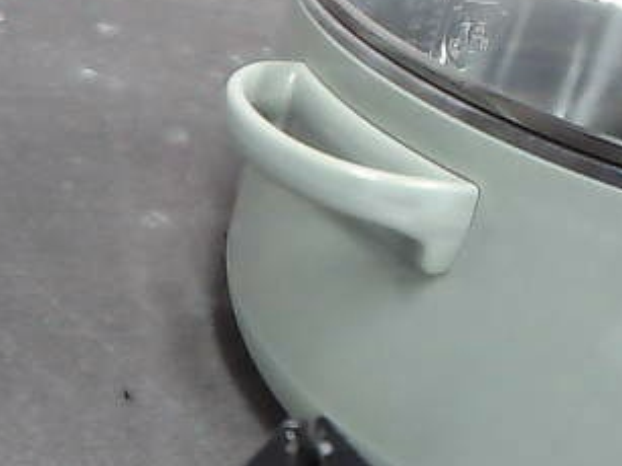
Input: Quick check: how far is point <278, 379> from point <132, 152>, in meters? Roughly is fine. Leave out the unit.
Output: 0.20
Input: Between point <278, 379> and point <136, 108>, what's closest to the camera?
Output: point <278, 379>
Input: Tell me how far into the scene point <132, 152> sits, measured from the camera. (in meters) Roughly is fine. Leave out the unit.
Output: 0.45
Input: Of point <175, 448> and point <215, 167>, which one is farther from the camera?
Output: point <215, 167>
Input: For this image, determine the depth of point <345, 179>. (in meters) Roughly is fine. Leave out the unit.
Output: 0.22
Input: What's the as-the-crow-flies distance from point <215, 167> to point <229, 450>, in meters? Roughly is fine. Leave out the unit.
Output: 0.19
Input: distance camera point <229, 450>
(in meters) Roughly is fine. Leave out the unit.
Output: 0.30
